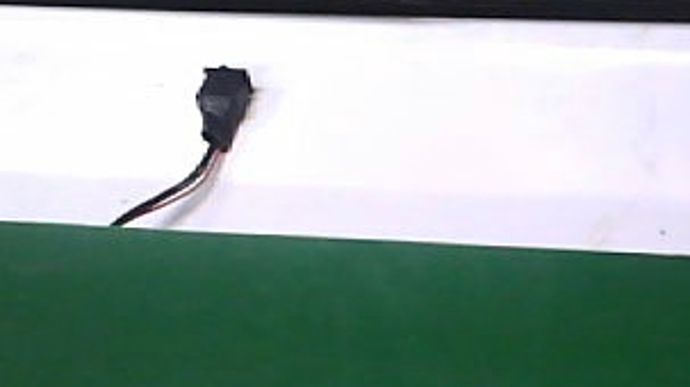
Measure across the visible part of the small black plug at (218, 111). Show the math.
Physical size ≈ 3.7 cm
Opposite edges: (209, 142), (233, 68)
Apparent size = √((233 − 209)² + (142 − 68)²) = 78 px
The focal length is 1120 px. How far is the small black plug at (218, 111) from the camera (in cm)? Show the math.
Distance from the camera = focal length × physical size / apparent size = 1120 × 3.7 / 78 = 53.1 cm
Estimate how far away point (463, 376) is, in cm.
34.4
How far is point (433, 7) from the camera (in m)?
0.543
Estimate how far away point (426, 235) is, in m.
0.462
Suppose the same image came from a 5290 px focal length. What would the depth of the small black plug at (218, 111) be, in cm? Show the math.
Distance from the camera = focal length × physical size / apparent size = 5290 × 3.7 / 78 = 250.9 cm
